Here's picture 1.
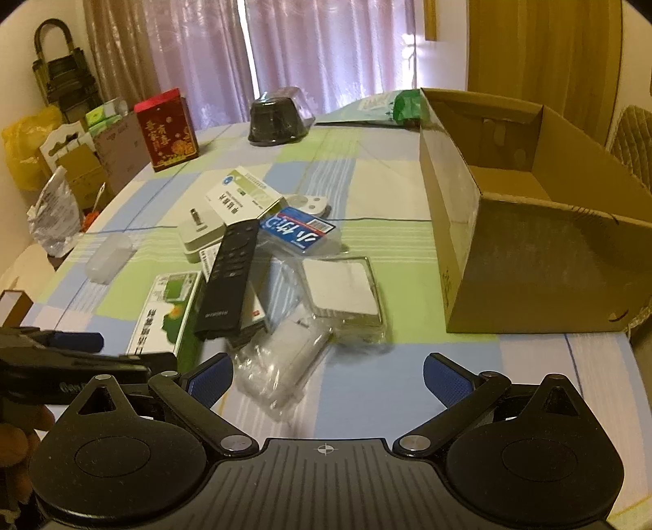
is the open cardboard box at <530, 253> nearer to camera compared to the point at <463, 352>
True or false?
True

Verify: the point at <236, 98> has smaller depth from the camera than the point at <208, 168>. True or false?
False

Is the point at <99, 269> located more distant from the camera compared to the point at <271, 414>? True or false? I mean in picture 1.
True

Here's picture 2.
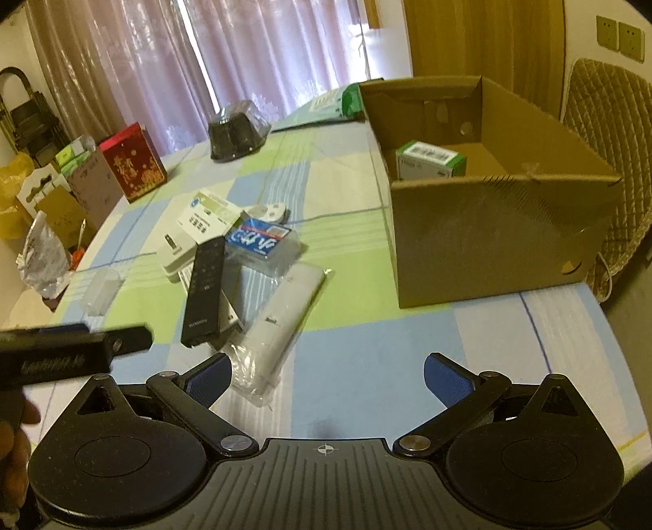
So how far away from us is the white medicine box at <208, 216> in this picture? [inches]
That's 15.4 inches.

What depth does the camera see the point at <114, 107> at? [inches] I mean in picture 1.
Roughly 41.0 inches from the viewpoint.

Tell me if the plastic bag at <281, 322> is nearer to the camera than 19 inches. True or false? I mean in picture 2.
True

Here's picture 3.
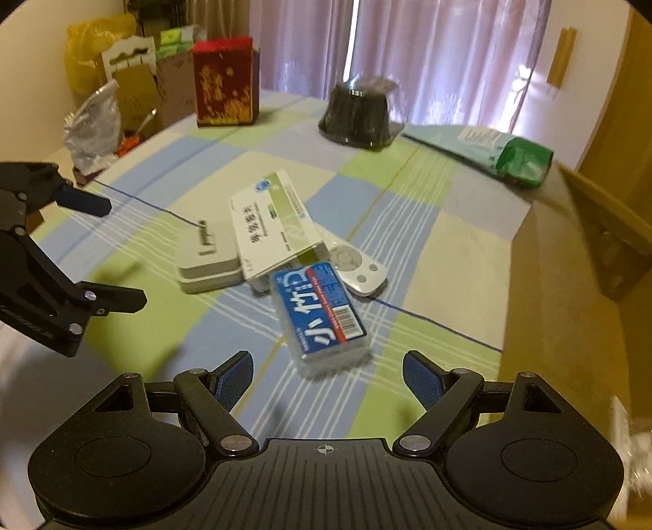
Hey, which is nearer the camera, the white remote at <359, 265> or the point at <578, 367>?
the point at <578, 367>

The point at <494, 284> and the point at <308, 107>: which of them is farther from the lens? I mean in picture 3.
The point at <308, 107>.

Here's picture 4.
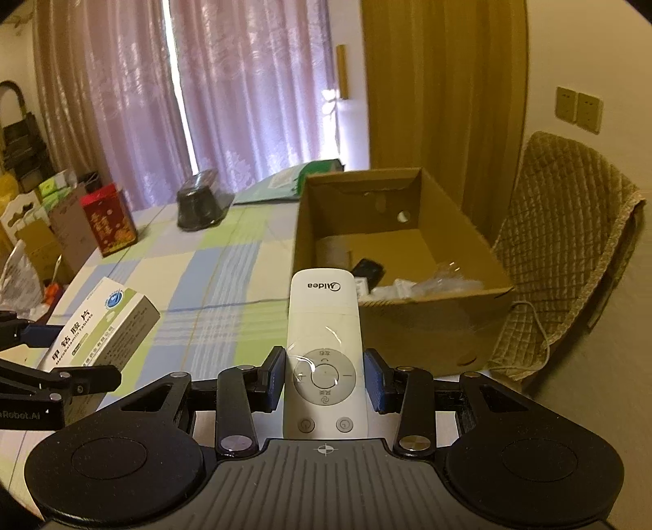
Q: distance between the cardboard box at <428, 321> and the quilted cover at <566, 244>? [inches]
~22.4 inches

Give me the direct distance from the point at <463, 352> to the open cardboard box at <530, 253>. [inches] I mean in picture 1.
About 3.8 inches apart.

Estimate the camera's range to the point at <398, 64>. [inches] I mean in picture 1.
Around 45.0 inches.

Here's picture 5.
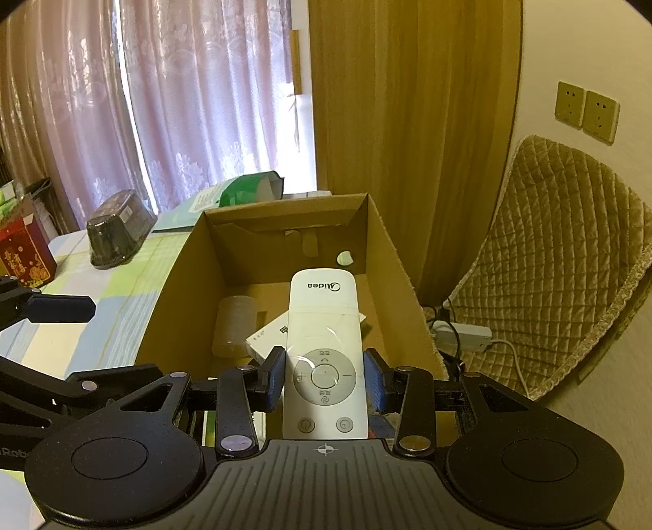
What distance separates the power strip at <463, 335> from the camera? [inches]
Depth: 26.3 inches.

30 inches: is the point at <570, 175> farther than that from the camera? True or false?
False

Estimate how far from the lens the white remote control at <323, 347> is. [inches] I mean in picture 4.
About 5.6 inches from the camera.

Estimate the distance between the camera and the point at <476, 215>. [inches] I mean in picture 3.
Estimated at 14.1 inches.

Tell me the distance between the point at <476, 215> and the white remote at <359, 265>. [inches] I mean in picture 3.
Best guess: 8.1 inches.

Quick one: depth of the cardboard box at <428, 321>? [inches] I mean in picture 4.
Roughly 10.3 inches from the viewpoint.

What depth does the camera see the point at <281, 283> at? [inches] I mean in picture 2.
12.3 inches.

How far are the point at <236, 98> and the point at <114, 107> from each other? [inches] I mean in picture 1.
They're about 25.7 inches apart.

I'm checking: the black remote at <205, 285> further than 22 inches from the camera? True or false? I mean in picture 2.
False

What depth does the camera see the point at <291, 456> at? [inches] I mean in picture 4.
The point at <291, 456> sits about 2.2 inches away.

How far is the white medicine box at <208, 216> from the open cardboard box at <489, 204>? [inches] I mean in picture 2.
13.5 inches

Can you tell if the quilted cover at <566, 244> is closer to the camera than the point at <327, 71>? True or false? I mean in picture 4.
True

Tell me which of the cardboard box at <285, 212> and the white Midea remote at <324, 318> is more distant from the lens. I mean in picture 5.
The cardboard box lies farther out.

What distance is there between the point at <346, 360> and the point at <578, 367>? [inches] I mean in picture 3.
Looks like 6.1 inches.

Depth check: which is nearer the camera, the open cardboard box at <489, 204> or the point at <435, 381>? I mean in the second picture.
The closer one is the point at <435, 381>.

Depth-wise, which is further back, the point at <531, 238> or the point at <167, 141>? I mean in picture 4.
My answer is the point at <167, 141>.

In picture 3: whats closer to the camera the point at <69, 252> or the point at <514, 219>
The nearer one is the point at <69, 252>.

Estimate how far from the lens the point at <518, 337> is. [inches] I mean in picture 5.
I'd estimate 22.4 inches.

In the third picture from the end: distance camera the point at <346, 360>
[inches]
8.5 inches.

